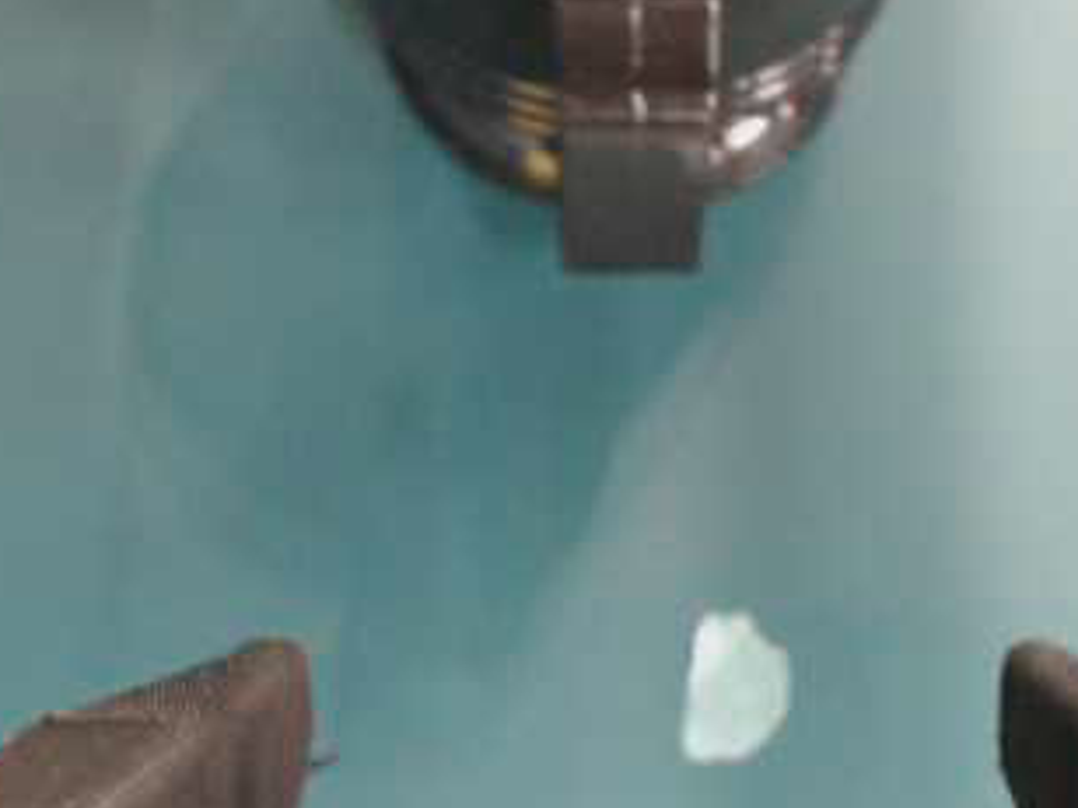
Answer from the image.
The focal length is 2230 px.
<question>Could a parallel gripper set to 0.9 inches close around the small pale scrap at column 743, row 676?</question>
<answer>yep</answer>
